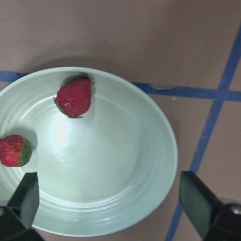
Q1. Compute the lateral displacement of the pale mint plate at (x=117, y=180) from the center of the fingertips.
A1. 15 mm right

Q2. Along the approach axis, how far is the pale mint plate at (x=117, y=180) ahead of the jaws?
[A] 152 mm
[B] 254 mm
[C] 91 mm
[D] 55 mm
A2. [C]

